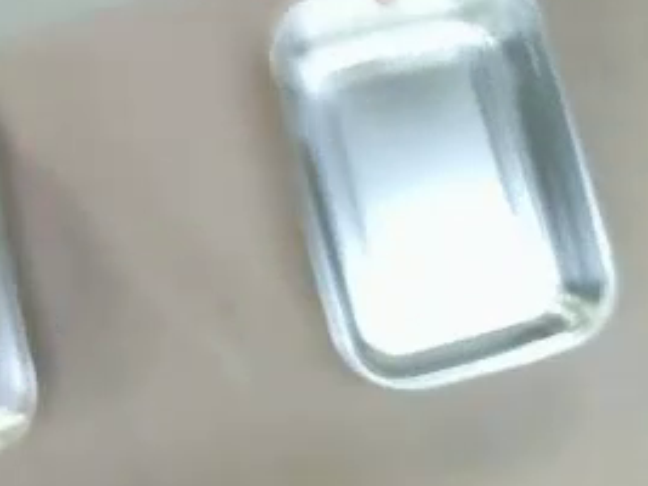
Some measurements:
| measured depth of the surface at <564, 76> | 45.3 centimeters |
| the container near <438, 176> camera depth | 44.8 centimeters |
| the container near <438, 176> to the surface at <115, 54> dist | 18.4 centimeters |
